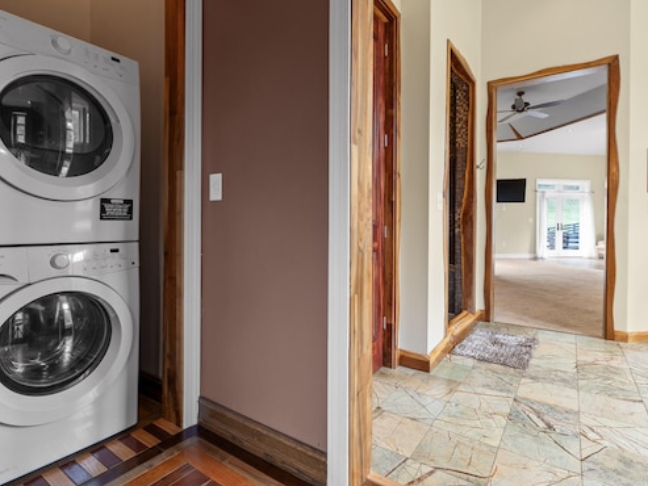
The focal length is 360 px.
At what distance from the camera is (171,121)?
1617mm

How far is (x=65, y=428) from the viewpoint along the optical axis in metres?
1.44

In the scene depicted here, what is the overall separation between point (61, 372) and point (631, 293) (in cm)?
388

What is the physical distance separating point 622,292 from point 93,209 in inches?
148

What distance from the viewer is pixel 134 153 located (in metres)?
1.58

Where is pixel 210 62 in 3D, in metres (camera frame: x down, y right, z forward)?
(-0.81, -0.50, 1.57)

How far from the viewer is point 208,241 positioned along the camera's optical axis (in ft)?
5.33

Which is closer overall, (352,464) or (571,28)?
(352,464)

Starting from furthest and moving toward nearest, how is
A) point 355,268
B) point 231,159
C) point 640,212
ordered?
point 640,212
point 231,159
point 355,268

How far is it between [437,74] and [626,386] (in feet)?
7.40

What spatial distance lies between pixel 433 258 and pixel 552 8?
106 inches

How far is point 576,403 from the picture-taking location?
199 centimetres

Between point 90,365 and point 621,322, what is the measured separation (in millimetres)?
3720

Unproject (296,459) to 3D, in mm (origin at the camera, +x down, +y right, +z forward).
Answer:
(801, -104, 1376)

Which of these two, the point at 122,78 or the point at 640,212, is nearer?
the point at 122,78

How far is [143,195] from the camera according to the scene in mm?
2006

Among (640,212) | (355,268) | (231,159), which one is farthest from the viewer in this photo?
(640,212)

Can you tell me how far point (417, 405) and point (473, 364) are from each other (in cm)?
76

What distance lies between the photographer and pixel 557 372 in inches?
94.2

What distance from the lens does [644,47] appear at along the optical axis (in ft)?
9.52

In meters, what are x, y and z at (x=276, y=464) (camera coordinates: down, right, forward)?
(0.85, -0.18, 1.42)

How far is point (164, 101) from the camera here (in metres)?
1.61

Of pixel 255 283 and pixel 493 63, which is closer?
pixel 255 283
